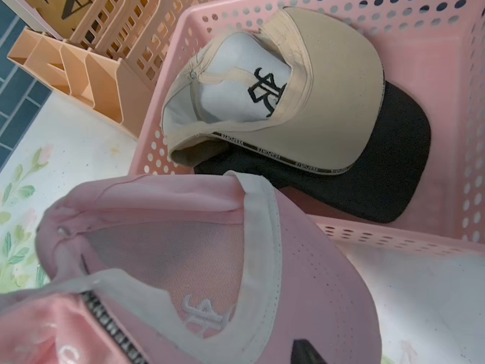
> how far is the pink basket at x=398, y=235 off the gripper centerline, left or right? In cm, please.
13.3 cm right.
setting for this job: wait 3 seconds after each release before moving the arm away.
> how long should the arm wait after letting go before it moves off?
it should wait 3 seconds after each release.
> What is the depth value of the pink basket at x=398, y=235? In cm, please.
Approx. 18.5 cm.
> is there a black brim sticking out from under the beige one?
yes, a black brim is poking out from beneath the beige one.
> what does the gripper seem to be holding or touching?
a pink cap
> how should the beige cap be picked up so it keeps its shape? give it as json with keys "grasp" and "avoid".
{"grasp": "pinch the edge of the brim gently", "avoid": "squashing the crown or bending the brim"}
